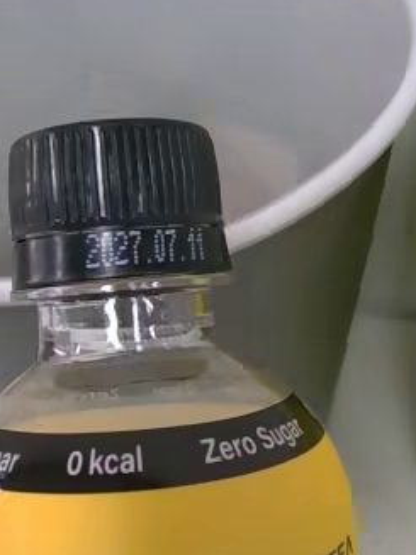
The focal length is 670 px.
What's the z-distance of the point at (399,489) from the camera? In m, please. 0.341
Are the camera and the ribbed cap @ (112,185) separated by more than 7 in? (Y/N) N
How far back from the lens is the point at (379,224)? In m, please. 0.365
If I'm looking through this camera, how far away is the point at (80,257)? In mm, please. 92
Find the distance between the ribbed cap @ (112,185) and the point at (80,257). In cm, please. 1.1
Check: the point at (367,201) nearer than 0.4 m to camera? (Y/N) Y
